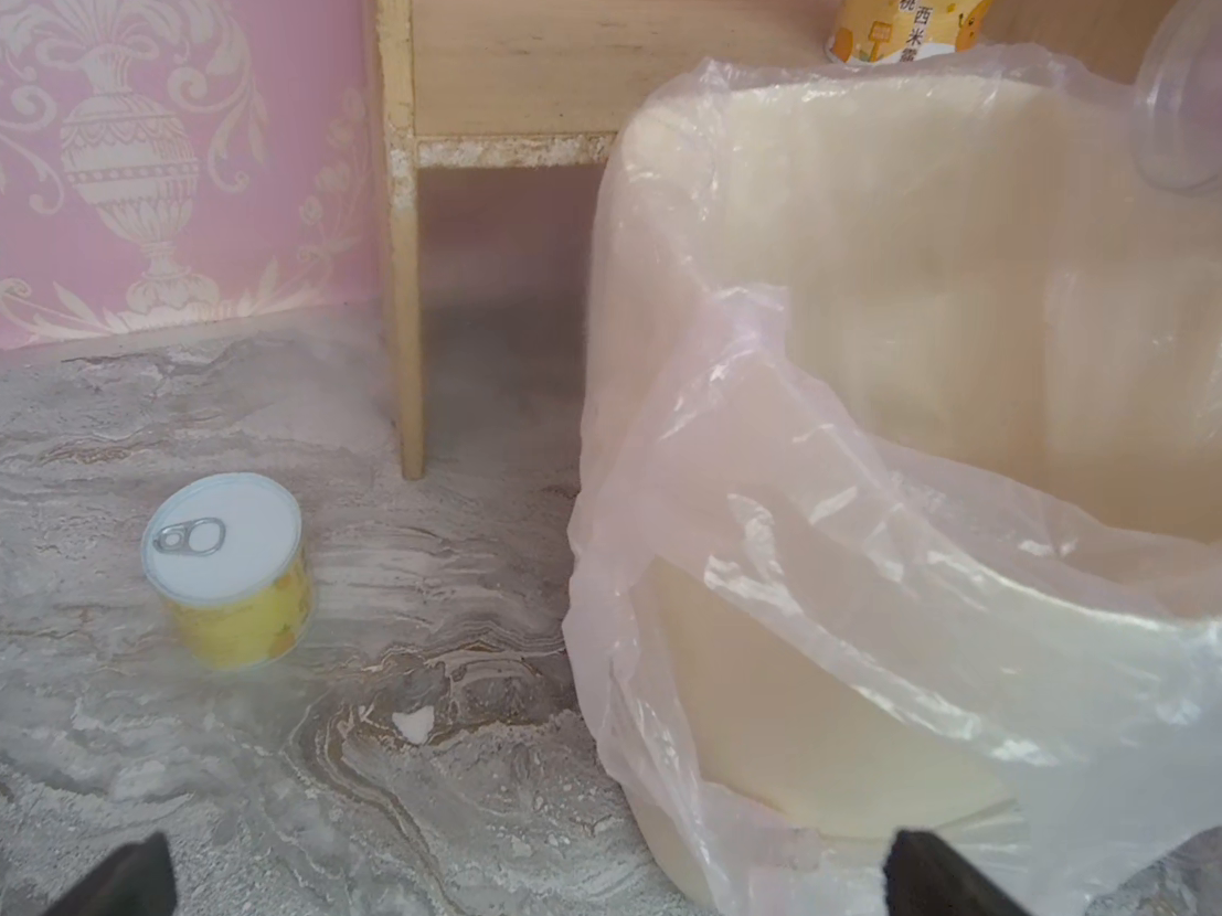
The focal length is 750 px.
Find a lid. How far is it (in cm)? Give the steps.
Position in the image: (224, 529)
Edge pixels: (142, 552), (300, 526)
Apparent span = √((300 - 142)² + (552 - 526)²) = 160 px
Actual span ≈ 7.4 cm
Distance = focal length · actual span / apparent span = 750 · 7.4 / 160 = 34.7 cm
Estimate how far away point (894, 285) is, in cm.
33.2
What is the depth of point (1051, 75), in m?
0.28
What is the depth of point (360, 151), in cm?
53.2
